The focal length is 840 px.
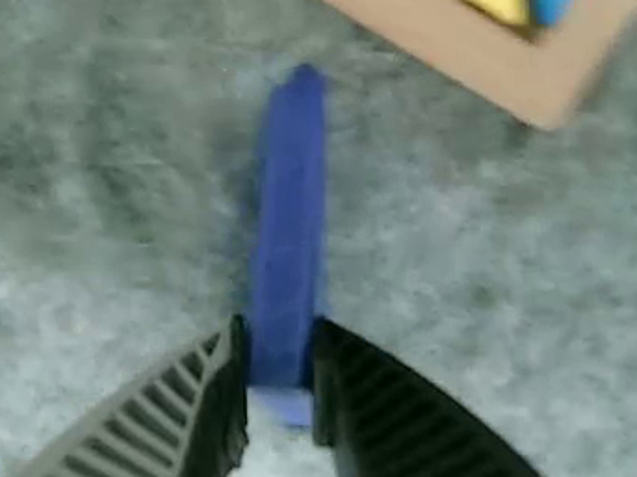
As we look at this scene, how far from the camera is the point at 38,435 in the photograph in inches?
5.80

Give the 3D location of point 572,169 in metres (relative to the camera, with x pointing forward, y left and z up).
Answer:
(0.137, -0.042, 0.011)

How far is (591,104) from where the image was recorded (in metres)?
0.13

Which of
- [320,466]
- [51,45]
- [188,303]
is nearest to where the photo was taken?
[51,45]

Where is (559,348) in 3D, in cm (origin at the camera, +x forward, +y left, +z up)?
(15.5, -4.5, -2.0)

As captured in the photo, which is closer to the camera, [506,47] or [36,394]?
[506,47]

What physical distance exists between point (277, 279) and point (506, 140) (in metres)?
0.04

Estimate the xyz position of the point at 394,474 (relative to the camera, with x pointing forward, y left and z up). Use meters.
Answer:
(0.094, -0.008, -0.026)

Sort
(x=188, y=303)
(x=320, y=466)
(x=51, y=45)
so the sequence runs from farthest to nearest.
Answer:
(x=320, y=466) > (x=188, y=303) > (x=51, y=45)

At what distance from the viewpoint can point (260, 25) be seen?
4.65 inches

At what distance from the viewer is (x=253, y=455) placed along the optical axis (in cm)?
15.7

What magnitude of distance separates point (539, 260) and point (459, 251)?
1.5cm

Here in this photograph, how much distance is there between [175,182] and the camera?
0.13 meters

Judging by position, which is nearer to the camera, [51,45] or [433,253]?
[51,45]

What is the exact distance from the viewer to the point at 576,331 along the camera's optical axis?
154 mm

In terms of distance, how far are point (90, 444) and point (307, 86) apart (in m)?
0.06

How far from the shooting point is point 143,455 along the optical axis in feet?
0.31

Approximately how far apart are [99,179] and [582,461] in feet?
0.36

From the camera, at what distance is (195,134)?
0.410 feet

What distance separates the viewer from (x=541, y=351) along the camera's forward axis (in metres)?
0.15

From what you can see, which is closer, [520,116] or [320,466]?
[520,116]

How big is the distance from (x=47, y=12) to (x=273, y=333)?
2.17 inches

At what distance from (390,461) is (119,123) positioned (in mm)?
62
